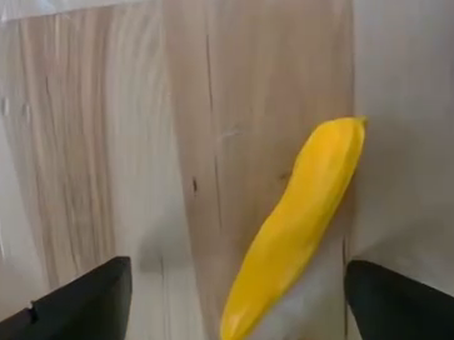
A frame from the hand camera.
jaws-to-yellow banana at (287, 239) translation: Right by 1 cm; up by 1 cm; back by 0 cm.
